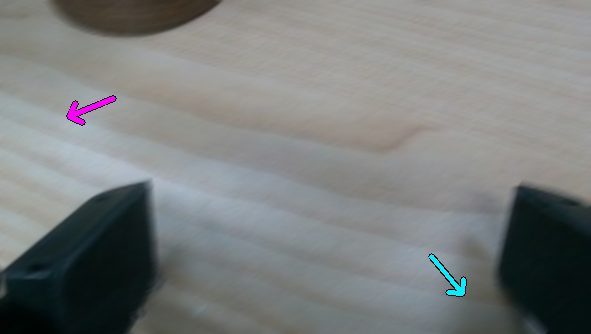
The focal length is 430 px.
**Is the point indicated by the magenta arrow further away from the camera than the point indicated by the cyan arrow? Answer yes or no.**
yes

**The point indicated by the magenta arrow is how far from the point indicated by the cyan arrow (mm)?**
114 millimetres

